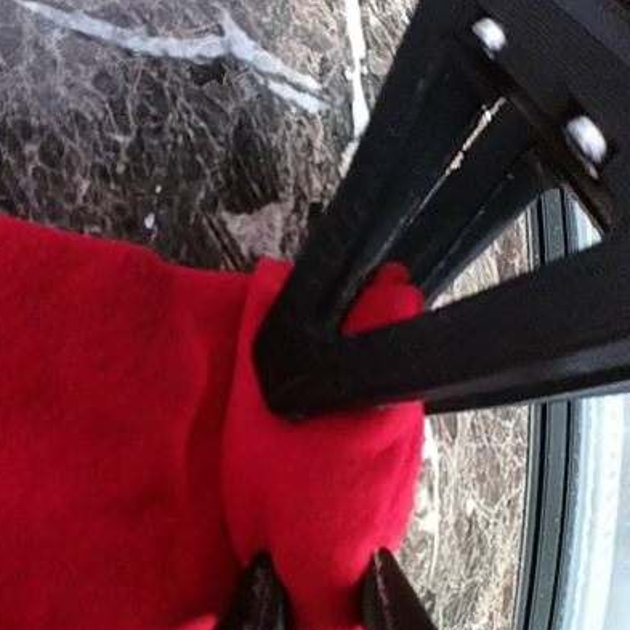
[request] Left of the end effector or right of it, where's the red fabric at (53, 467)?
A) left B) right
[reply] A) left
